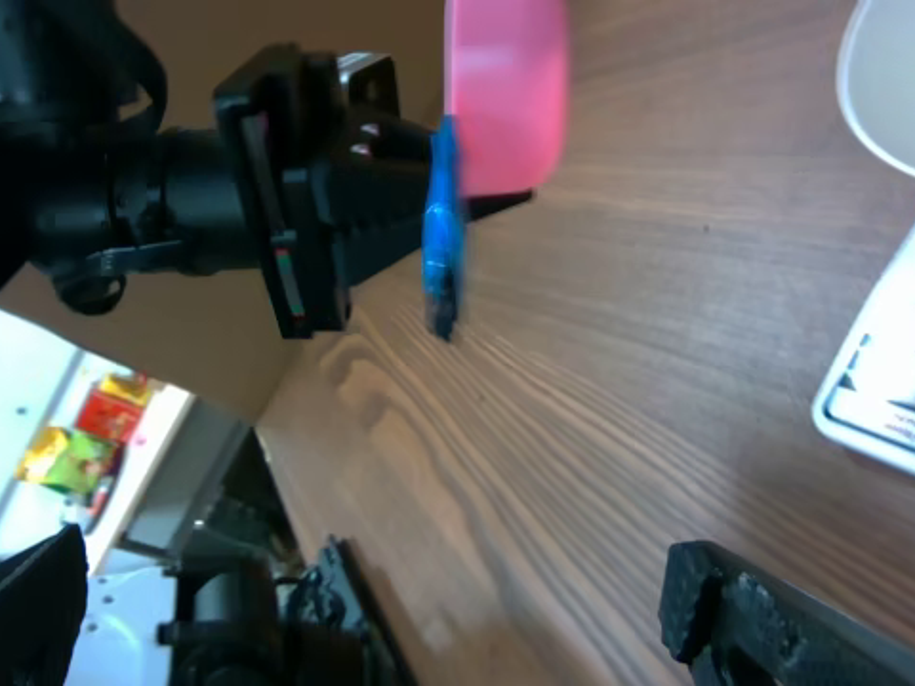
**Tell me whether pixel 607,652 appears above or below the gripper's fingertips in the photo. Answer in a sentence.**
Pixel 607,652 appears below the gripper's fingertips in the photo.

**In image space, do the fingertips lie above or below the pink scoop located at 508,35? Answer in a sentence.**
The fingertips appear below the pink scoop located at 508,35 in the image.

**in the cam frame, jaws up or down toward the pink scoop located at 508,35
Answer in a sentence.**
Pointing the TCP at the pink scoop located at 508,35 means moving it in the image up.

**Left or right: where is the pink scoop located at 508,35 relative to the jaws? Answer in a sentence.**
The side of the gripper that the pink scoop located at 508,35 is on is the right.

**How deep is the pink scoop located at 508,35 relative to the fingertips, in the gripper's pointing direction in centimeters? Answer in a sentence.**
Along where the gripper points, the separation between its tips and the pink scoop located at 508,35 is 12.8 cm.

